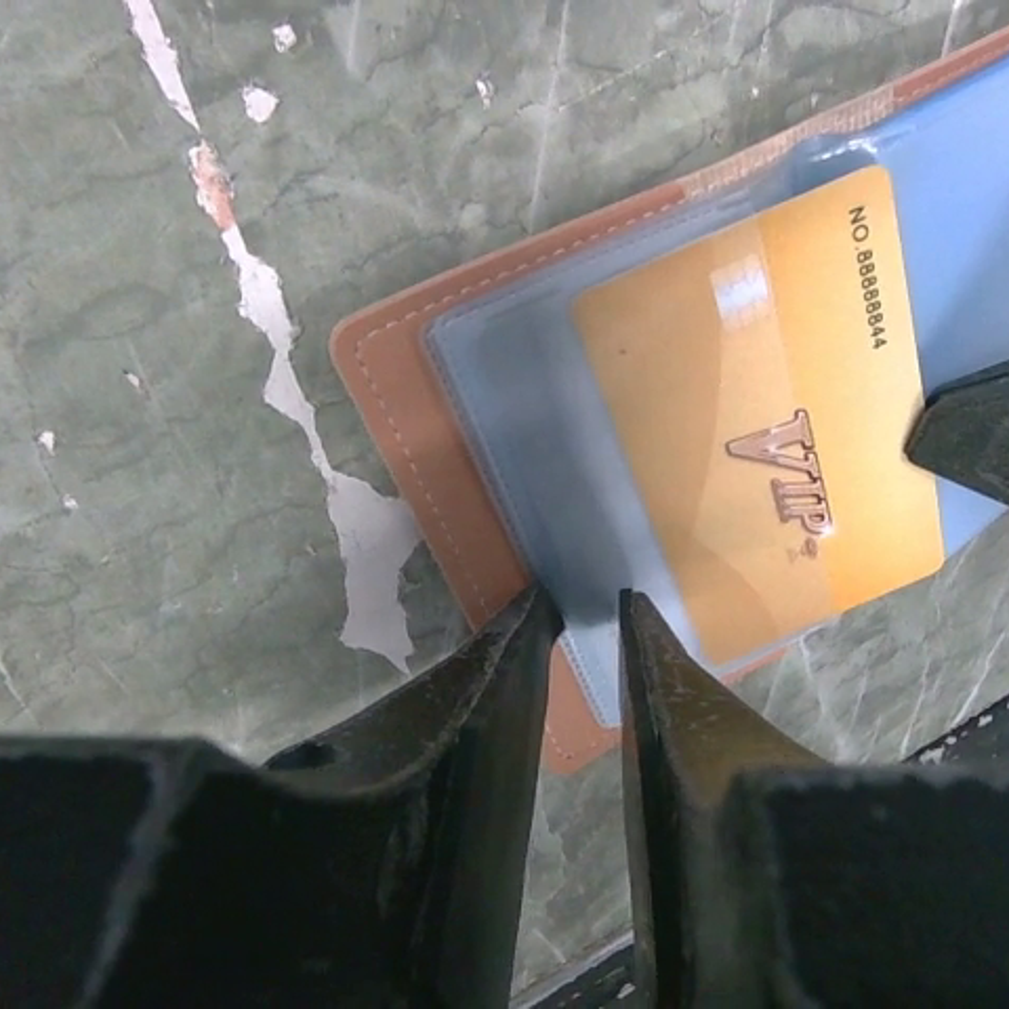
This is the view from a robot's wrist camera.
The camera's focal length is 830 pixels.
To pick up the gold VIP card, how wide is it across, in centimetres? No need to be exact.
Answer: ~5 cm
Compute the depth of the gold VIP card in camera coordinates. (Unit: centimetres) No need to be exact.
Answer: ~14 cm
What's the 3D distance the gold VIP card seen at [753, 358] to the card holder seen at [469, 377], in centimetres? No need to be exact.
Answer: ~5 cm
